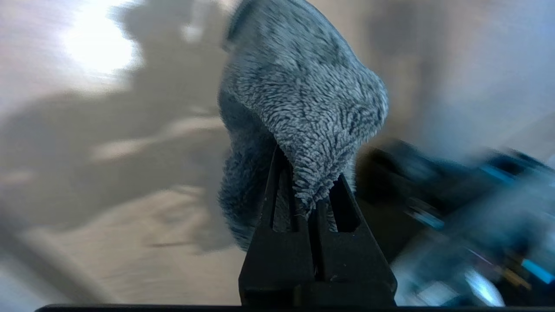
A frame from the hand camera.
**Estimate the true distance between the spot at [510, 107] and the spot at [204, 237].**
Approximately 76.7 cm

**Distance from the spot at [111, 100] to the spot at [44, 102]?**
Approximately 7.6 cm

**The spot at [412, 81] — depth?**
Approximately 56.2 cm

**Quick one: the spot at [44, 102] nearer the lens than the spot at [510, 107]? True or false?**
True

